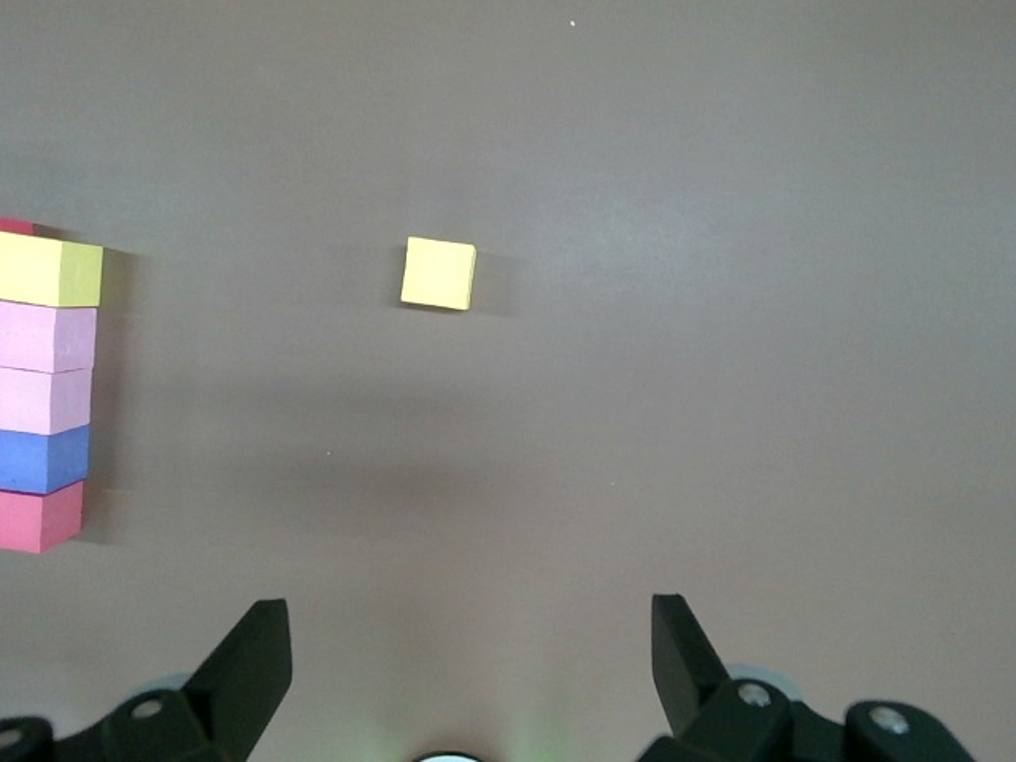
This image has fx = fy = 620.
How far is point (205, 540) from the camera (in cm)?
67.1
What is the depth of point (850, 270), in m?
0.630
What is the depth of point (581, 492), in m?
0.664
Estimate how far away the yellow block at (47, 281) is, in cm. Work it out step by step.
Physical span ≈ 6.1 cm
Edges: (45, 305), (53, 241)
Span in the image = √((53 - 45)² + (305 - 241)²) = 64 px
Depth = focal length × physical span / span in the image = 620 × 6.1 / 64 = 59.1 cm
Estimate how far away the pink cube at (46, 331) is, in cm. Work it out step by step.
Physical span ≈ 6.3 cm
Edges: (43, 372), (49, 307)
Span in the image = √((49 - 43)² + (372 - 307)²) = 65 px
Depth = focal length × physical span / span in the image = 620 × 6.3 / 65 = 60.1 cm
